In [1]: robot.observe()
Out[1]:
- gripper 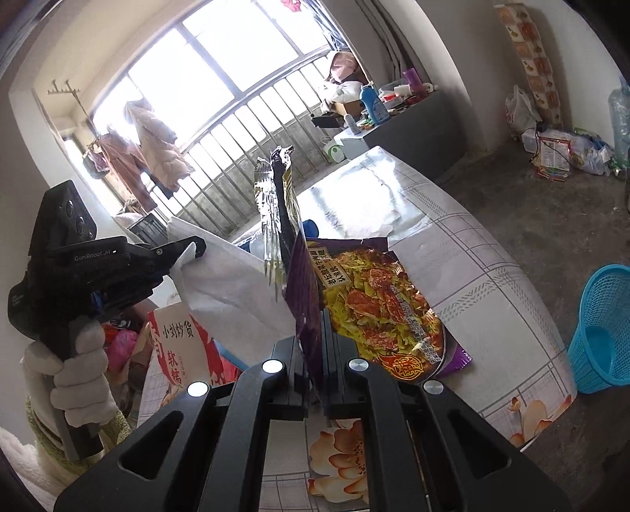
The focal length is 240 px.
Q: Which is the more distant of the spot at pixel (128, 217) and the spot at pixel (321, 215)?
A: the spot at pixel (128, 217)
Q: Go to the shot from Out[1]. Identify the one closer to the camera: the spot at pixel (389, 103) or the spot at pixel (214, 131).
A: the spot at pixel (389, 103)
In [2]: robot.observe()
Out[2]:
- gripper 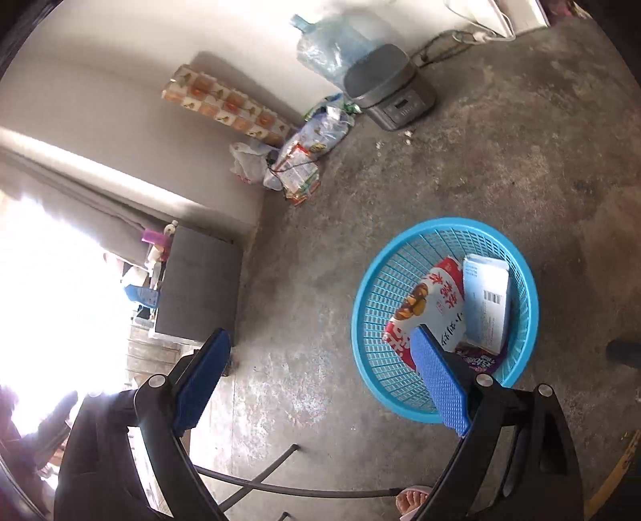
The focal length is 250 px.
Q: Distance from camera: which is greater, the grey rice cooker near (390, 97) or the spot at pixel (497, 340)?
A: the grey rice cooker near (390, 97)
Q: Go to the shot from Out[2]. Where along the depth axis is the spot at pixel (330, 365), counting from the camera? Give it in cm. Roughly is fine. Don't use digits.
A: sixty-three centimetres
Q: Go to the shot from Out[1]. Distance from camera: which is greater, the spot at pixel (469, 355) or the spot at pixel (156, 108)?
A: the spot at pixel (156, 108)
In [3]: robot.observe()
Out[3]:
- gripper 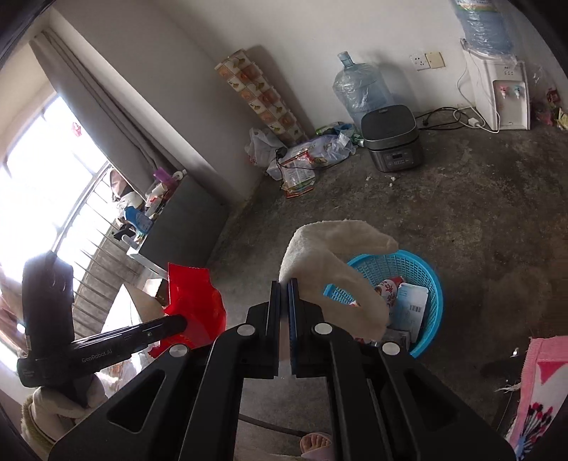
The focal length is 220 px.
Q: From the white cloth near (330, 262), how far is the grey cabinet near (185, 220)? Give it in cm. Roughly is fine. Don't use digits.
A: one hundred twenty centimetres
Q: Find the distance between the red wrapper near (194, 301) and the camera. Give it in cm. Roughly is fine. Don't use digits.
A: eighteen centimetres
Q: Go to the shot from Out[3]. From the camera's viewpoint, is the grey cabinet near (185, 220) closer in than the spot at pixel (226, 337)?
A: no
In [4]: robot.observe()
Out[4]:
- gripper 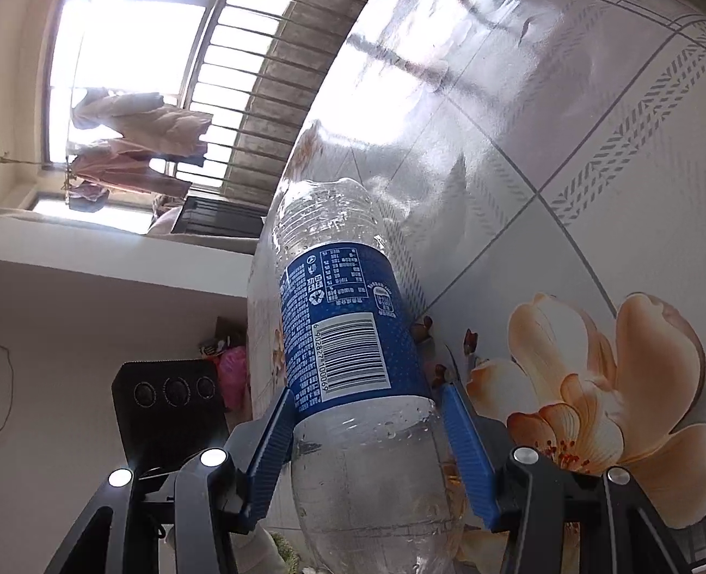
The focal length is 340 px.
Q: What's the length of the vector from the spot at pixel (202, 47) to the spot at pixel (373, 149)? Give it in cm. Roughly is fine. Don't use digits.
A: two hundred twenty-eight centimetres
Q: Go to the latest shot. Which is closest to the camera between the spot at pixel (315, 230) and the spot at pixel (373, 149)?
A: the spot at pixel (315, 230)
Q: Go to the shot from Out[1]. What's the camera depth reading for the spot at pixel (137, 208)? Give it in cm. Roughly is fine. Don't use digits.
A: two hundred twelve centimetres
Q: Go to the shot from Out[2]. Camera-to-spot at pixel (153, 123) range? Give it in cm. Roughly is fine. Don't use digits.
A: ninety-four centimetres
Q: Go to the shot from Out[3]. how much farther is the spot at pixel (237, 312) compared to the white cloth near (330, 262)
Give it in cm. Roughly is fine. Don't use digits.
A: seventy-five centimetres
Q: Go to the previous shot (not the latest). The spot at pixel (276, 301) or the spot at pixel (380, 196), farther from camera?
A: the spot at pixel (380, 196)
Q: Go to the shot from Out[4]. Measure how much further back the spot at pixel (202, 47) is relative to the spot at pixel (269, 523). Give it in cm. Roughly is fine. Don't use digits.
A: one hundred thirty centimetres
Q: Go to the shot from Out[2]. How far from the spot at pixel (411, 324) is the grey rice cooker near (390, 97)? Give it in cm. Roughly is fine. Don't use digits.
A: fifty-nine centimetres
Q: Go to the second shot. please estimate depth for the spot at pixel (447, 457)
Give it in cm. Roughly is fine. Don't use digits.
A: thirty-two centimetres
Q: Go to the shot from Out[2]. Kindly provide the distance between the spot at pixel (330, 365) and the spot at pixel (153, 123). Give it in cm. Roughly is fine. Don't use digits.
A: one hundred forty-one centimetres
